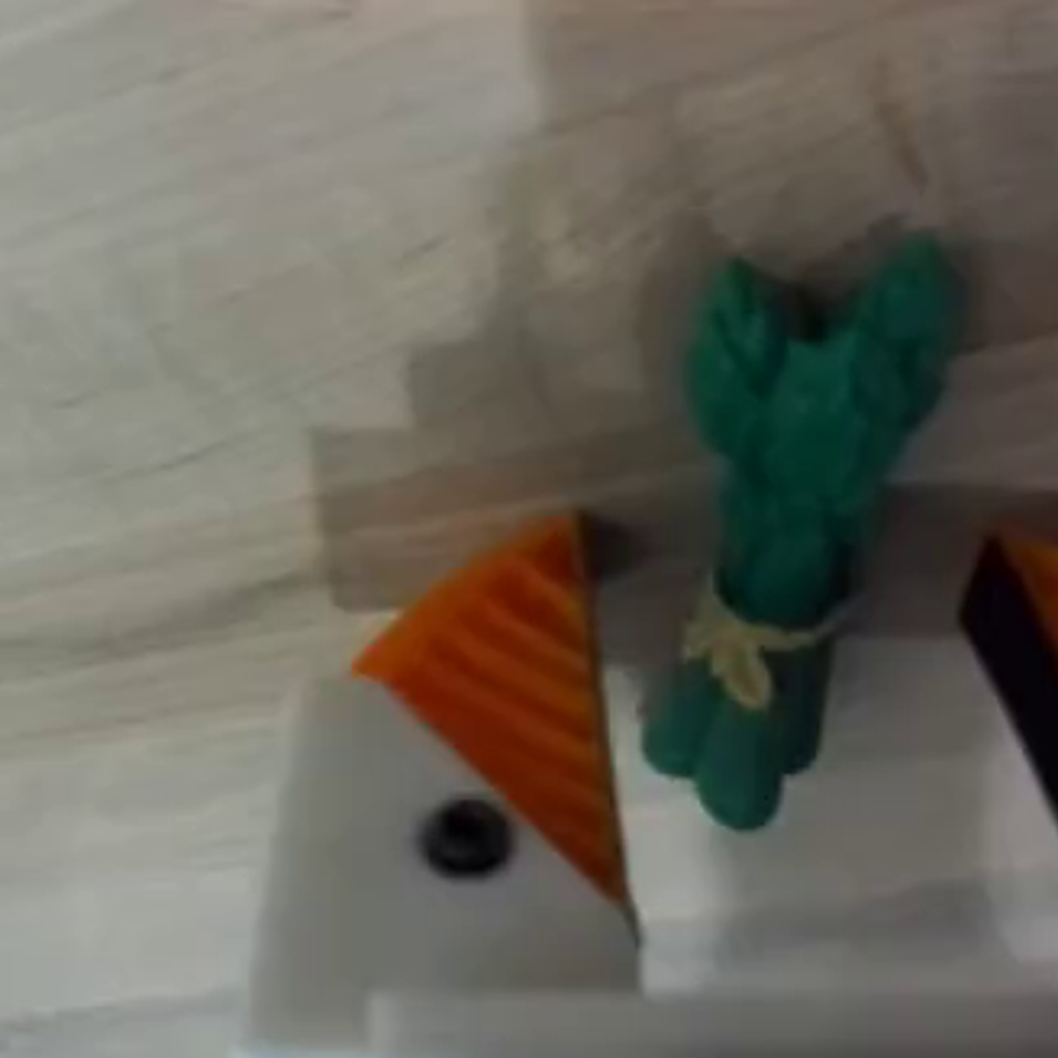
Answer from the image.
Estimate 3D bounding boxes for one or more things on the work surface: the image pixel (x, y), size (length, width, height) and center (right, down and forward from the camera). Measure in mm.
- green toy asparagus bundle: [808, 414], [89, 30, 23], [33, 3, 169] mm

